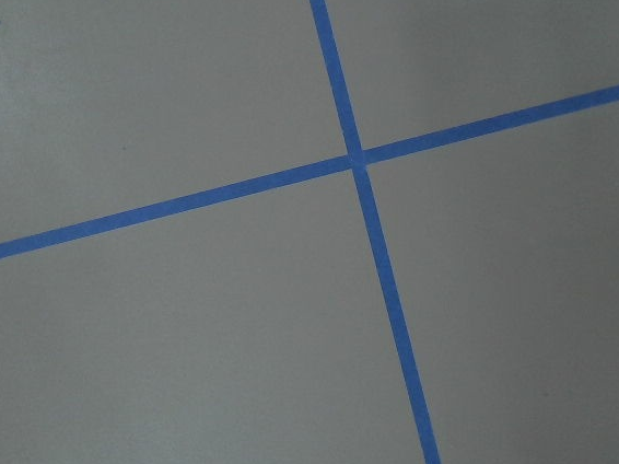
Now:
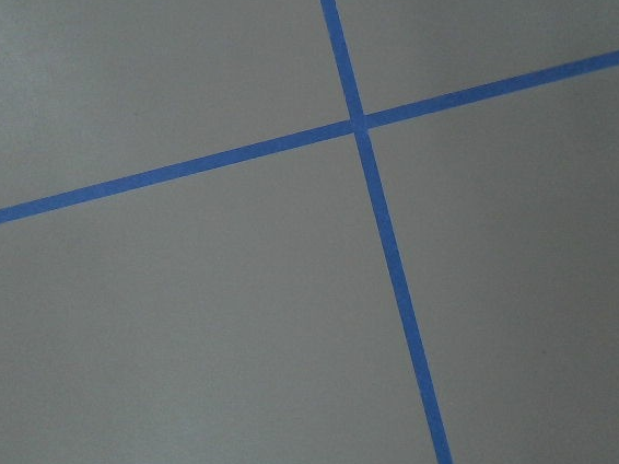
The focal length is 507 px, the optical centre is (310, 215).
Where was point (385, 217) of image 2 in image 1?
[384, 255]
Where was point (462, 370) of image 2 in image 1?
[461, 411]
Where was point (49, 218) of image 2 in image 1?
[36, 256]
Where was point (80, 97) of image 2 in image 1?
[66, 131]
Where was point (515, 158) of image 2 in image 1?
[518, 195]
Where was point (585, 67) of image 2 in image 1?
[591, 101]
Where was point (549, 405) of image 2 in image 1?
[549, 445]
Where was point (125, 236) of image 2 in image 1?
[115, 276]
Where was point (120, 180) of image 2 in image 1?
[109, 217]
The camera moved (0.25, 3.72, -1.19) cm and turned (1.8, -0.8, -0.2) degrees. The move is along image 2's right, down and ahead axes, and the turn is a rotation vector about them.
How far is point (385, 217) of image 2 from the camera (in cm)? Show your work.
Match in image 1: (384, 255)
Lens distortion: small
Without the rotation = (384, 255) rotated by (-1.8, 0.8, 0.2) degrees = (391, 271)
Parallax in y = 271 − 217 = 54 px
Pixels from centre = 271 − 215 = 56 px
Depth = (focal length × move down − pixels from centre × move ahead) / parallax = (507 × 3.72 − 56 × (-1.19)) / 54 = (1886.04 − (-66.64)) / 54 = 1952.68 / 54 = 36.2 cm
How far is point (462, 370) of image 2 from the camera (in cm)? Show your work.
Match in image 1: (461, 411)
Lens distortion: small
Without the rotation = (461, 411) rotated by (-1.8, 0.8, 0.2) degrees = (470, 431)
Parallax in y = 431 − 370 = 61 px
Pixels from centre = 431 − 215 = 216 px
Depth = (focal length × move down − pixels from centre × move ahead) / parallax = (507 × 3.72 − 216 × (-1.19)) / 61 = (1886.04 − (-257.04)) / 61 = 2143.08 / 61 = 35.1 cm
